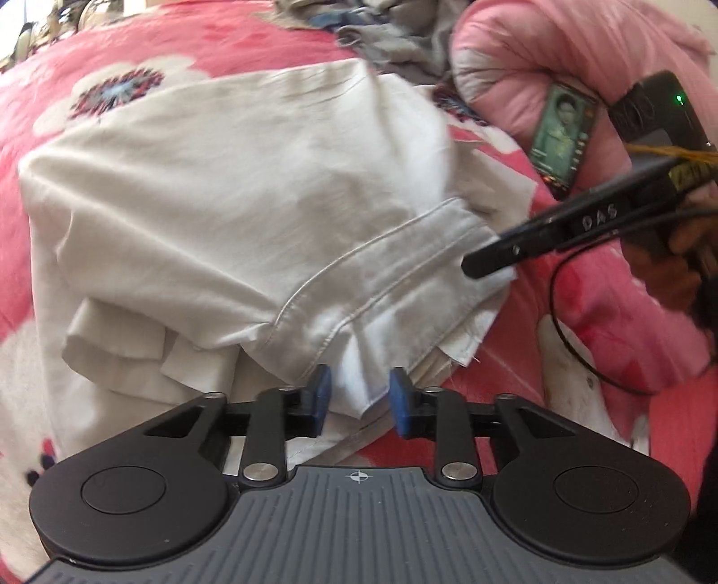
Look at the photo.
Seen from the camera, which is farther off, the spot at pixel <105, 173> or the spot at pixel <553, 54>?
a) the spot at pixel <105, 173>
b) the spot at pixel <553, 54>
b
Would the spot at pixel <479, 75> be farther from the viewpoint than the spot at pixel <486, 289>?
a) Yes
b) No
a
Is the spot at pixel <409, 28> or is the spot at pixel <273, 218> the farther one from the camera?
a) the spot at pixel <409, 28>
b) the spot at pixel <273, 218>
a
